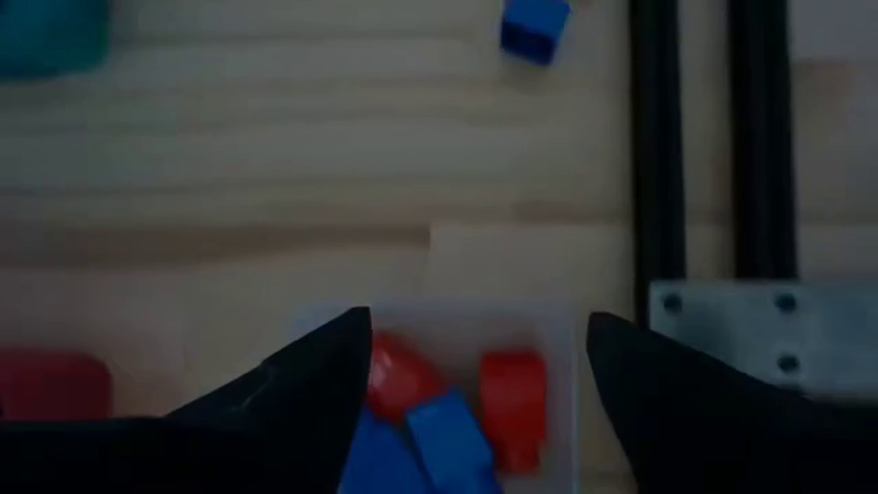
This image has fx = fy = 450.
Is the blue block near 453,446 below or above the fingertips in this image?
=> Below
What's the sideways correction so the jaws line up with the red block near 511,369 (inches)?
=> Right: 1in
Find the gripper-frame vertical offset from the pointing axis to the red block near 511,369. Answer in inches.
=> Down: 3in
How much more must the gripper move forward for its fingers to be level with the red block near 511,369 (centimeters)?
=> ~9cm
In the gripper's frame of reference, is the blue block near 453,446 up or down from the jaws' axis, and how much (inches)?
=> Down: 4in
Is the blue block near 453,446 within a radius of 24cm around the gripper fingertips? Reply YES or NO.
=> YES
